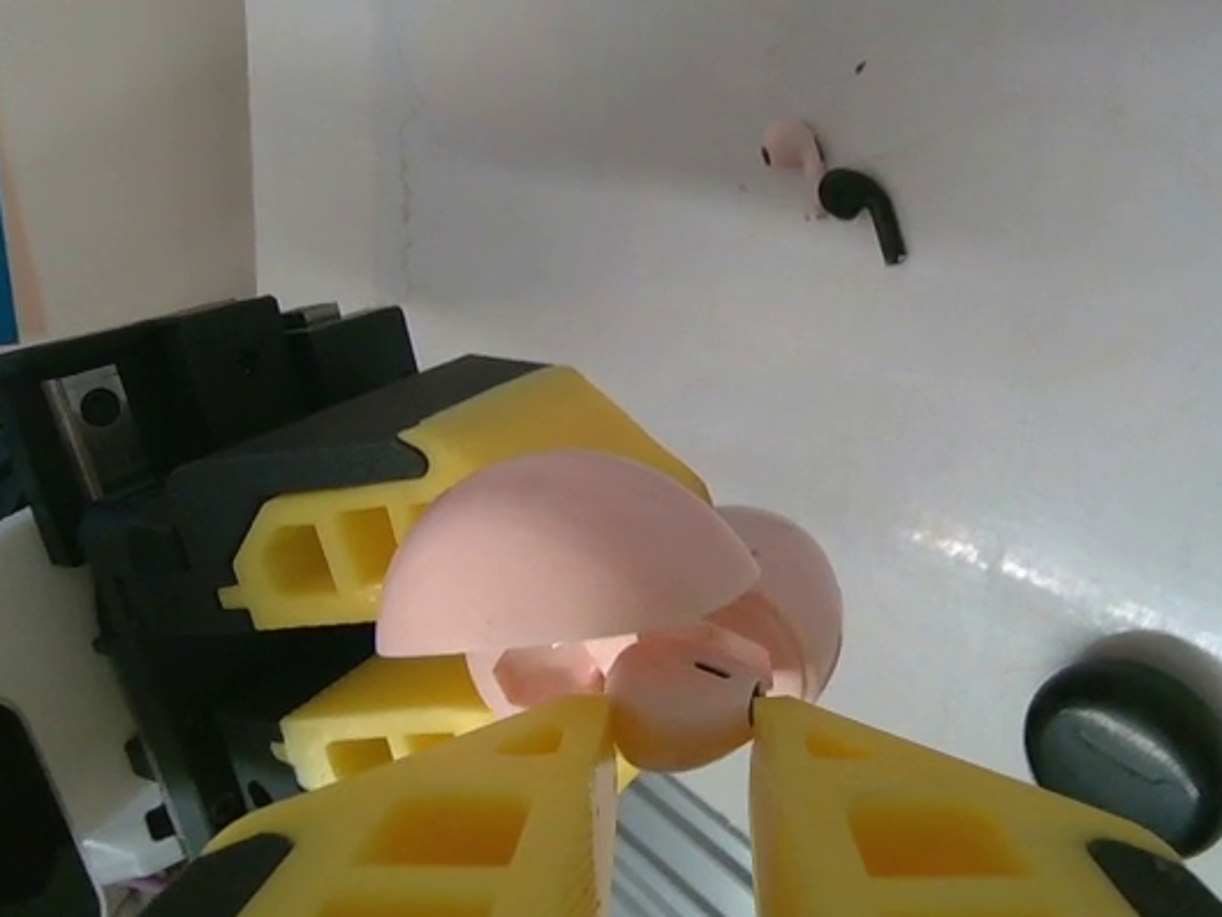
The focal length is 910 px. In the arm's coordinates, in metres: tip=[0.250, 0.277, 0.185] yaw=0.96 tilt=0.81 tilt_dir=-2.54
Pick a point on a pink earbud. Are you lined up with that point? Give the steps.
Pink earbud: at (693, 705)
Spot straight below the gripper: (686, 738)
Error right in the image: about 0.002 m
Error up in the image: about 0.005 m
Image right, in the arm's axes = (cos(yaw), sin(yaw)) = (cos(0.96), sin(0.96)) = (0.574, 0.819)
Image up, in the arm's axes = (-sin(yaw), cos(yaw)) = (-0.819, 0.574)
Move = error right * image right + error up * image up = 0.002 * (0.574, 0.819) + 0.005 * (-0.819, 0.574) = (-0.003, 0.005) m
New position = tip + move = (0.250, 0.277) + (-0.003, 0.005) = (0.247, 0.282) m
Length of the move = sqrt((-0.003)^2 + 0.005^2) = 0.006 m
Lined up (within 0.02 m)? 0.006 < 0.02, so yes
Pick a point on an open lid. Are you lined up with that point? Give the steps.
Open lid: at (554, 552)
Spot straight below the gripper: (686, 738)
Error right in the image: about -0.009 m
Error up in the image: about 0.020 m
Image right, in the arm's axes = (cos(yaw), sin(yaw)) = (cos(0.96), sin(0.96)) = (0.574, 0.819)
Image up, in the arm's axes = (-sin(yaw), cos(yaw)) = (-0.819, 0.574)
Move = error right * image right + error up * image up = -0.009 * (0.574, 0.819) + 0.020 * (-0.819, 0.574) = (-0.022, 0.004) m
New position = tip + move = (0.250, 0.277) + (-0.022, 0.004) = (0.228, 0.281) m
Length of the move = sqrt((-0.022)^2 + 0.004^2) = 0.022 m
Lined up (within 0.02 m)? 0.022 >= 0.02, so no
